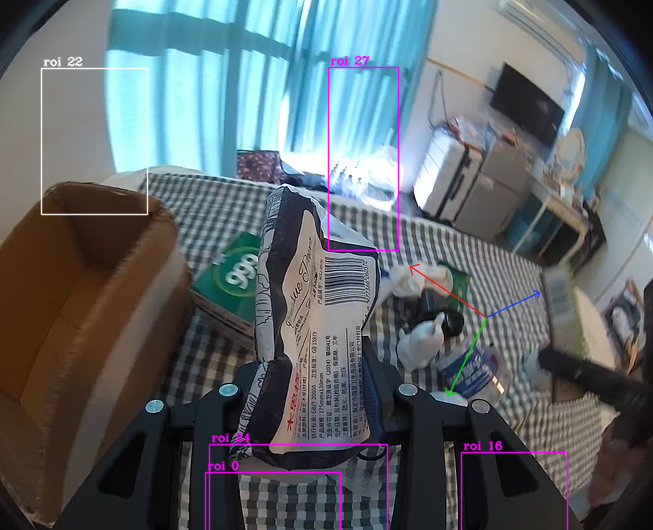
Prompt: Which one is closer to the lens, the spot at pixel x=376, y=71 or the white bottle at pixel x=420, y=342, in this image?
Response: the white bottle at pixel x=420, y=342

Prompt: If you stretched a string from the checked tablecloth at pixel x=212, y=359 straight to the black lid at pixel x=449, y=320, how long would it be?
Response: approx. 275 millimeters

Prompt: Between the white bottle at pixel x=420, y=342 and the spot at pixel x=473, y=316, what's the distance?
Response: approx. 154 millimeters

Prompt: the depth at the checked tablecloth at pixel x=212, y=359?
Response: approx. 240 millimeters

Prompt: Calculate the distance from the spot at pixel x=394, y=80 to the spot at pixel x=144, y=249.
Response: approx. 1877 millimeters

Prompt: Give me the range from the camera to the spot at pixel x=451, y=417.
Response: approx. 64 millimeters

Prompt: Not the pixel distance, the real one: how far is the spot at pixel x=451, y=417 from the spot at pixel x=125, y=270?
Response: approx. 192 millimeters

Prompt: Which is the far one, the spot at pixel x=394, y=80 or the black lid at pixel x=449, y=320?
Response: the spot at pixel x=394, y=80

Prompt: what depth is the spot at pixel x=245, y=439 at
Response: approx. 61 millimeters

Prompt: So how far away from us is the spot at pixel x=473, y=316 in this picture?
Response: approx. 328 millimeters

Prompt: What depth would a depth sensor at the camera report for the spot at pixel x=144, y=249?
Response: approx. 148 millimeters

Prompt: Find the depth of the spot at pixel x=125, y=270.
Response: approx. 132 millimeters

